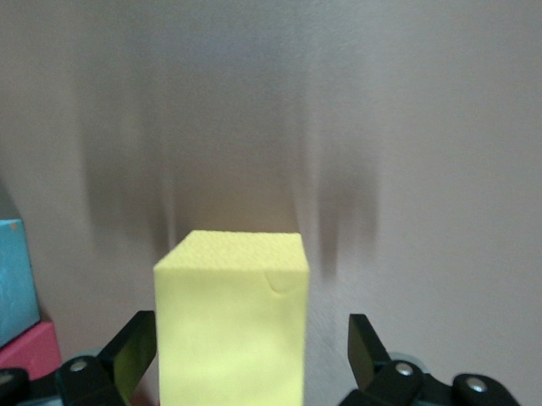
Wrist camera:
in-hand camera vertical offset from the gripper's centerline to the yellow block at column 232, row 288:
Up by 1.5 inches
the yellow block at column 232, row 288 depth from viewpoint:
4.6 inches
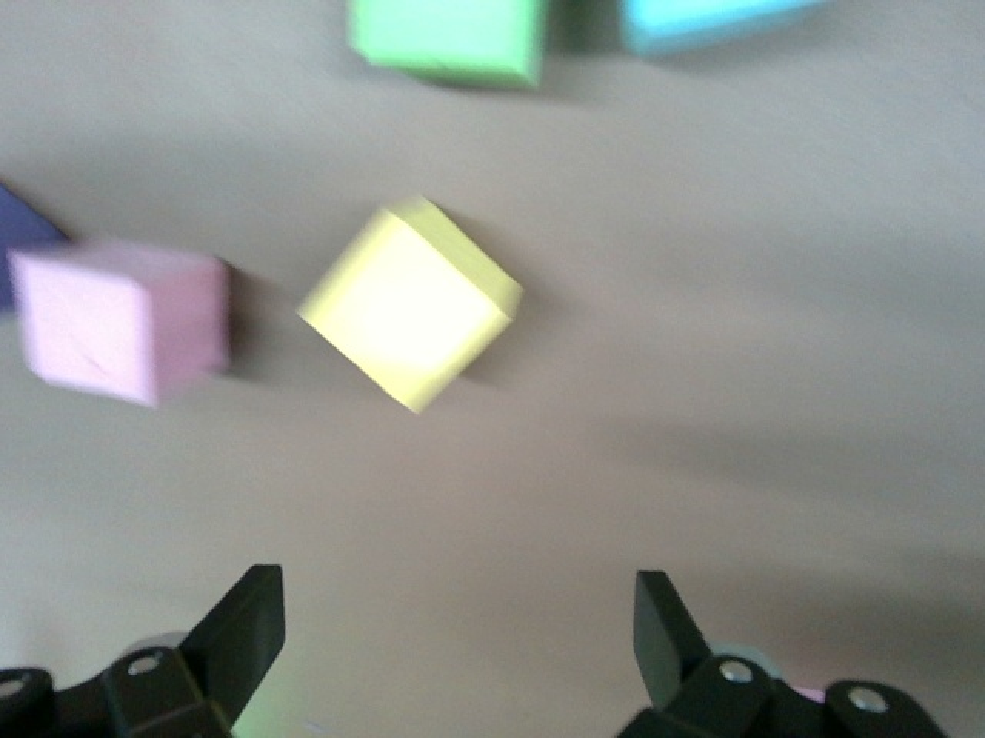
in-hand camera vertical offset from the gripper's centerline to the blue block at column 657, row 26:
Up by 7.1 inches
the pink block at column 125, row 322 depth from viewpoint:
10.6 inches
